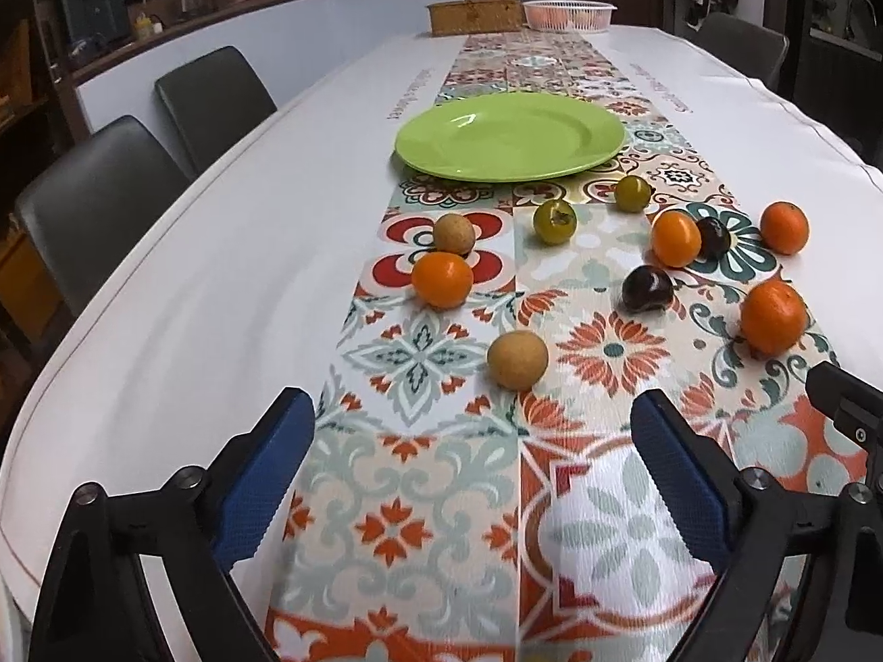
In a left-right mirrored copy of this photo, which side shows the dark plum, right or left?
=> Left
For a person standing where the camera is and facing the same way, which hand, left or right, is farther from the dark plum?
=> Left
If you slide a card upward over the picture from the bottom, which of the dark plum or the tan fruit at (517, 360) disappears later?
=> The dark plum
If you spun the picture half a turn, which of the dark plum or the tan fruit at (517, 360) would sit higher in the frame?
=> The tan fruit
